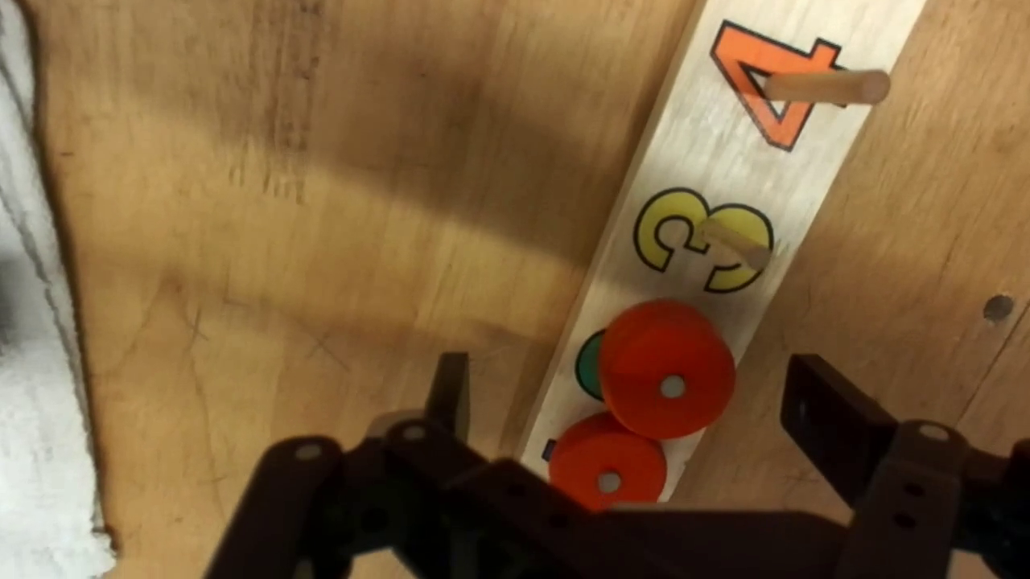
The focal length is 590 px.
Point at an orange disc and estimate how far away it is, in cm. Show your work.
Pixel: (606, 465)
Edge pixels: (560, 437), (658, 497)
Size in the image = sqrt((658 - 560)**2 + (497 - 437)**2) = 115 px
Physical size ~ 3.7 cm
Depth = focal length * physical size / size in the image = 590 * 3.7 / 115 = 19.0 cm
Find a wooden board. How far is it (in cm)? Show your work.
Pixel: (742, 153)
Edge pixels: (625, 182), (788, 266)
Size in the image = sqrt((788 - 625)**2 + (266 - 182)**2) = 183 px
Physical size ~ 5.5 cm
Depth = focal length * physical size / size in the image = 590 * 5.5 / 183 = 17.7 cm
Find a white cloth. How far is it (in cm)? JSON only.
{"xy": [55, 544], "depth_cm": 20.2}
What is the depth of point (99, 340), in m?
0.186
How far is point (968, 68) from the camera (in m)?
0.168
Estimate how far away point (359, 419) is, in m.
0.199
